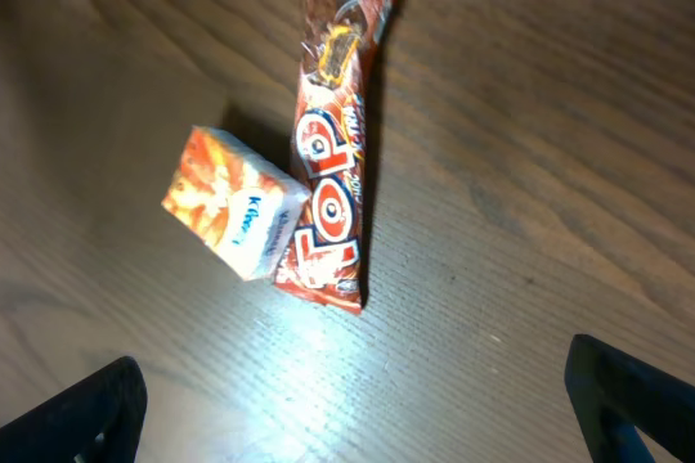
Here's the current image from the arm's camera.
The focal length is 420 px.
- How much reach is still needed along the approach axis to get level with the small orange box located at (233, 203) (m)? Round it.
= 0.12
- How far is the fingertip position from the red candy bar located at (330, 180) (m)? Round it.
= 0.13
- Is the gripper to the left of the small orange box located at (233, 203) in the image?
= No.
